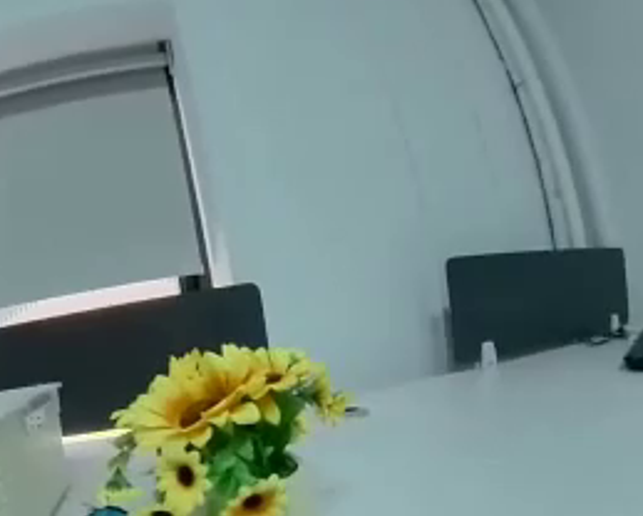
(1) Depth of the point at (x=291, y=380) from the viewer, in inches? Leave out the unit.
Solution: 9.8
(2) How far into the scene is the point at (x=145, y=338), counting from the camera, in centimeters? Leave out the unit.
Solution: 60.3
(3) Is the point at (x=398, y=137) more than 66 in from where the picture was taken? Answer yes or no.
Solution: no
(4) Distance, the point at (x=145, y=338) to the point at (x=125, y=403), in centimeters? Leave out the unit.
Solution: 12.6
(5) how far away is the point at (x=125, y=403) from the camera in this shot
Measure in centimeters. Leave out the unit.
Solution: 56.5
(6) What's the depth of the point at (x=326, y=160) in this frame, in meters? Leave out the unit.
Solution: 0.938
